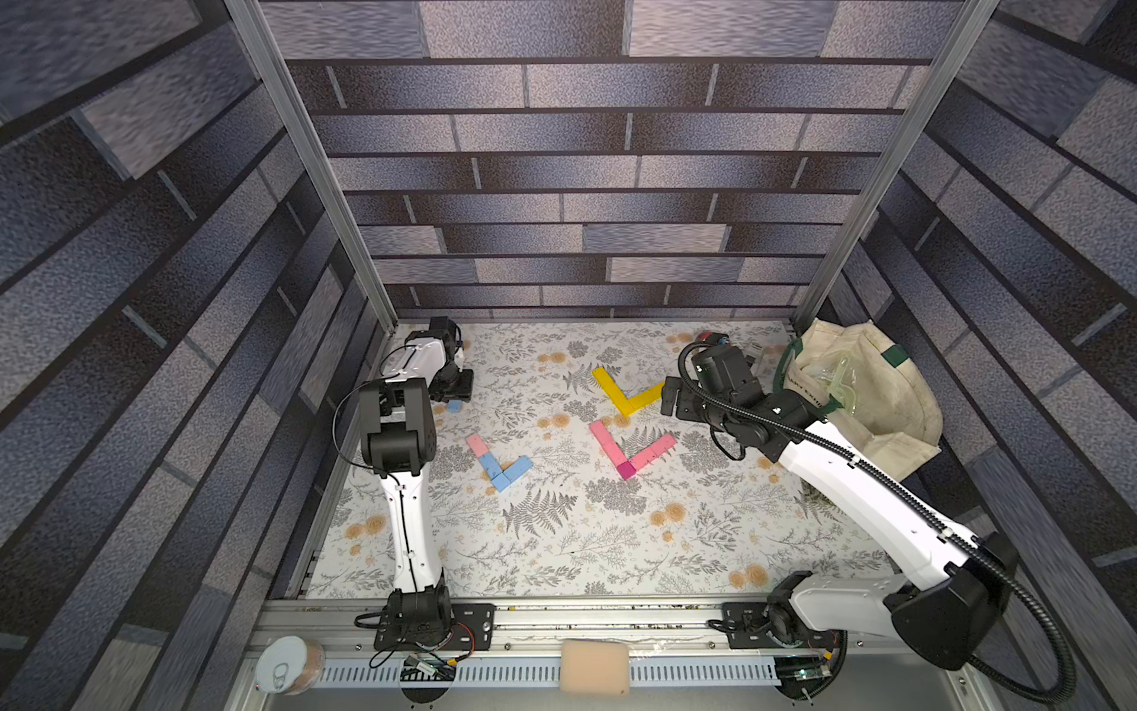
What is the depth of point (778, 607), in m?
0.670
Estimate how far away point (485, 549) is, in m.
0.844
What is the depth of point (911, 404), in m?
0.856
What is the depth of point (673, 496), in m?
0.914
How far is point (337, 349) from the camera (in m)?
1.012
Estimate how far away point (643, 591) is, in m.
0.797
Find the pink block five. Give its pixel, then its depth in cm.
(602, 435), 100.2 cm
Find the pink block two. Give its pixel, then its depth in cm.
(644, 458), 95.8 cm
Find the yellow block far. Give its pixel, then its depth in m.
(605, 380), 1.102 m
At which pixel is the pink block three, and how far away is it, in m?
(613, 450), 0.972 m
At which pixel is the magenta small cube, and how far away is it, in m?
(626, 469), 0.943 m
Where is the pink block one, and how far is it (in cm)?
(661, 446), 97.9 cm
